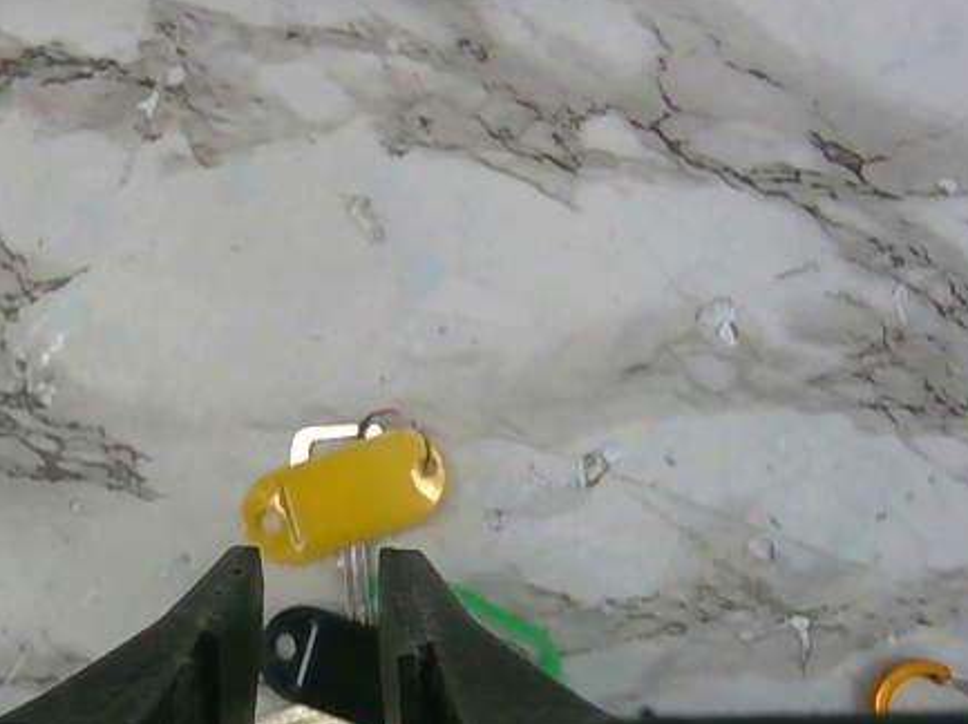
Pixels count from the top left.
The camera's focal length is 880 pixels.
Query: Would you say the black-looking tag is less than 100 millimetres from the gripper's fingertips? Write 1 for yes and 0 for no.
Result: 1
Query: How far is it, along the gripper's heading, from the fingertips to the yellow key, in millimetres? Roughly is fine.
Result: 40
Query: Find the left/right offset of the orange clip relative to the tips of the gripper. In millimetres, please. Roughly is fine. Positive means right.
Result: 139
Query: If the jaws kept going straight ahead, would they pass within 20 millimetres of the yellow key? Write 1 for yes and 0 for no.
Result: 0
Query: Tell me the distance from the viewpoint to the orange clip. In millimetres, please. Roughly is fine.
Result: 192
